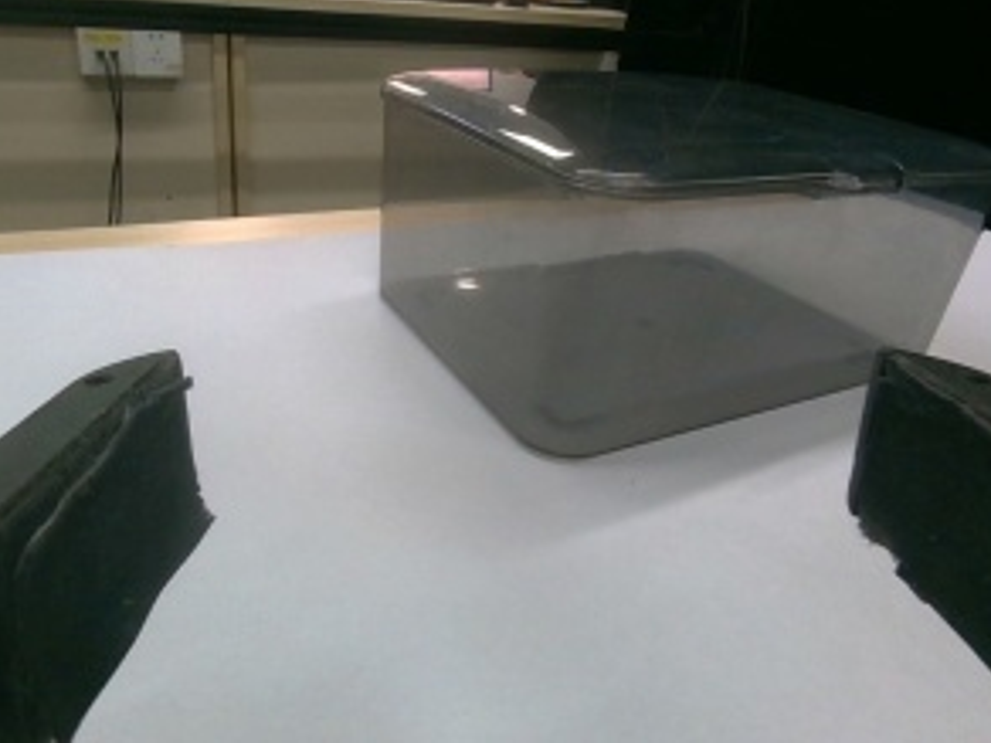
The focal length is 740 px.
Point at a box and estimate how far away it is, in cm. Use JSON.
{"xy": [673, 249], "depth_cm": 23.3}
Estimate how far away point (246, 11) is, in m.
1.229
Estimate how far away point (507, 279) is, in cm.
25.9
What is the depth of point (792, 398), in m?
0.305
